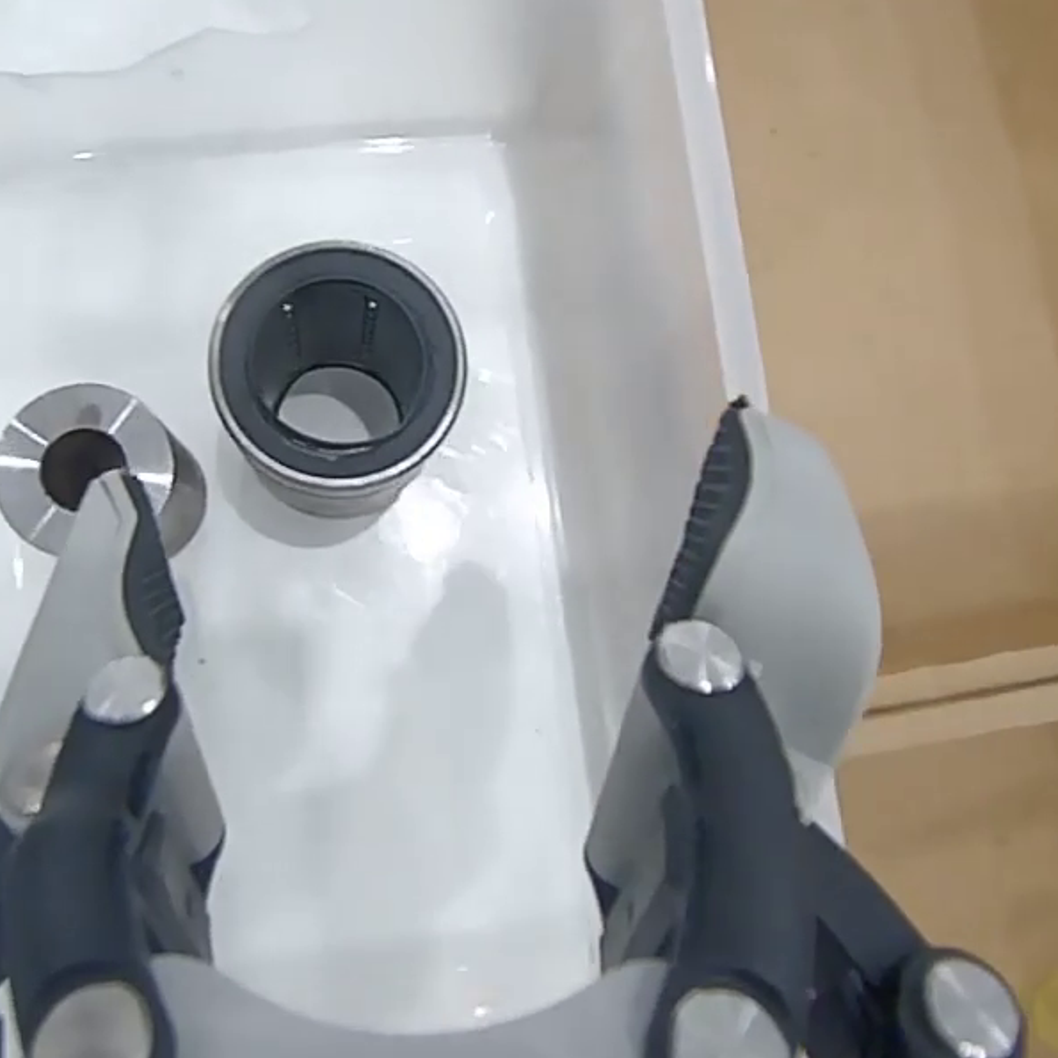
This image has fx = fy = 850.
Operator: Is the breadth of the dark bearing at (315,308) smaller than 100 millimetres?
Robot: Yes
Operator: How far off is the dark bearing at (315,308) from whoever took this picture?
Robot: The camera is 182 millimetres from the dark bearing at (315,308).
